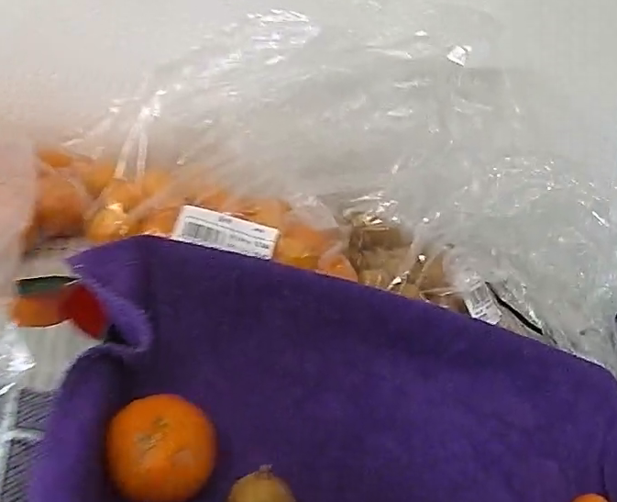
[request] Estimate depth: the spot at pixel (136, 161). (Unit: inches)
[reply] 12.6
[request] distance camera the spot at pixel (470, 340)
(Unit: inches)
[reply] 12.7
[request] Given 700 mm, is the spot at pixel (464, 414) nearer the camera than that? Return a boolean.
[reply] True
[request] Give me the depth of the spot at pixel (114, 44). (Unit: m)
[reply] 0.348
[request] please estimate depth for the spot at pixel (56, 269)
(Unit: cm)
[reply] 29.5
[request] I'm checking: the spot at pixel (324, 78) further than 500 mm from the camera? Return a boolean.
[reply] False
